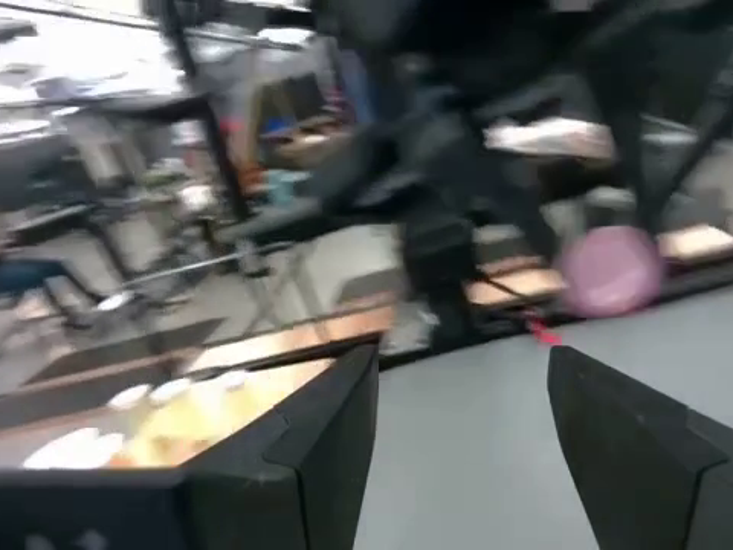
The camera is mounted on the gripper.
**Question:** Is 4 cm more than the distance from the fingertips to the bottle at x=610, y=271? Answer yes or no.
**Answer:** no

